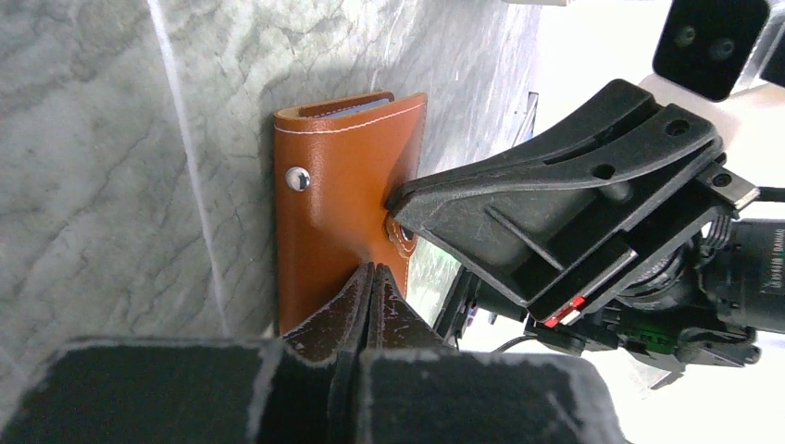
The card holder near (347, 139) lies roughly 2.2 inches from the fingertips.
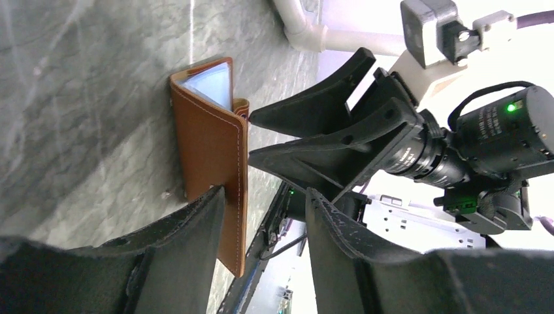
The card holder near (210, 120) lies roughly 1.9 inches from the fingertips.
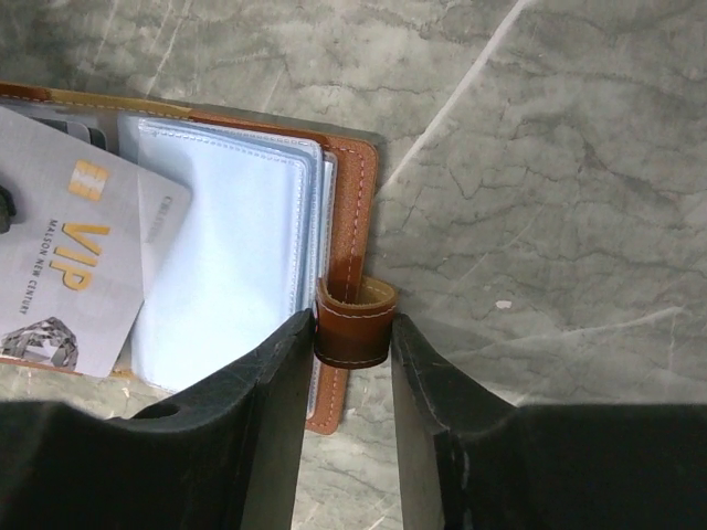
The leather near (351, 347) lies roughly 0.7 inches from the fingertips.
